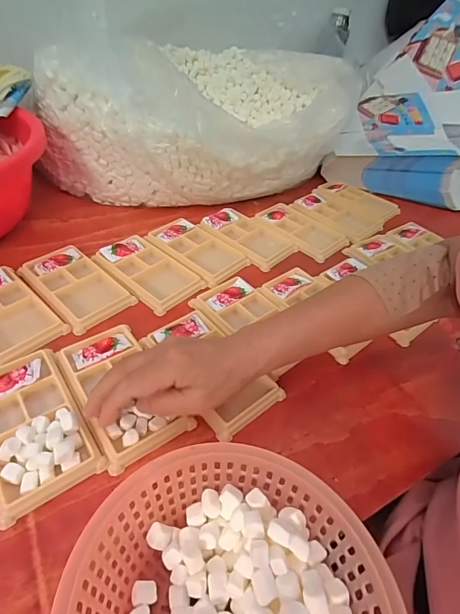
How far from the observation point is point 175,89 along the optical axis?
46.9 centimetres

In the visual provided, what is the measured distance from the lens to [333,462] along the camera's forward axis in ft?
1.055

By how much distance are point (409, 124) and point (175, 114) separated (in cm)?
52.0

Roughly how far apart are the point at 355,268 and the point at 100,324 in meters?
0.335

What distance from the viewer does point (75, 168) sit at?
0.538 metres

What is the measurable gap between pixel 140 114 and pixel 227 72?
29.8 cm

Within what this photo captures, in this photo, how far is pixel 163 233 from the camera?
0.510 m

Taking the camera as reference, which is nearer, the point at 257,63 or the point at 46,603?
the point at 46,603

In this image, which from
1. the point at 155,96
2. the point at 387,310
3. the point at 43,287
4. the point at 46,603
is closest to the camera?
the point at 46,603

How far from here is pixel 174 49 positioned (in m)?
0.705

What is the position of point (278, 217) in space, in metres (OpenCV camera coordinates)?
(0.075, -0.141, 0.581)

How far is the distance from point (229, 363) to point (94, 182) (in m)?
0.395

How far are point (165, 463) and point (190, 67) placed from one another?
2.396ft

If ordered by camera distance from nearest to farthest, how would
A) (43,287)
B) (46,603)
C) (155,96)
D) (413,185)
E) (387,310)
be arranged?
1. (46,603)
2. (387,310)
3. (43,287)
4. (155,96)
5. (413,185)

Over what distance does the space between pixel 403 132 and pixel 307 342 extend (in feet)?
2.035

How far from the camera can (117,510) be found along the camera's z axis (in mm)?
222

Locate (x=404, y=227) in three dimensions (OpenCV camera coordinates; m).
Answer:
(0.270, -0.124, 0.592)

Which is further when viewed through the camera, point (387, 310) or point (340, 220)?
point (340, 220)

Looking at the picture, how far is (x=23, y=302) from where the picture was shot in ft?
1.286

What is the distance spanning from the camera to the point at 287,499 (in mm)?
251

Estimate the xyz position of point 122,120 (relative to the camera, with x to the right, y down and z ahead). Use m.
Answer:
(-0.149, -0.257, 0.494)

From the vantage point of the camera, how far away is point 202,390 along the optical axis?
287 millimetres

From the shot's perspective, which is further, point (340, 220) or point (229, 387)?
point (340, 220)
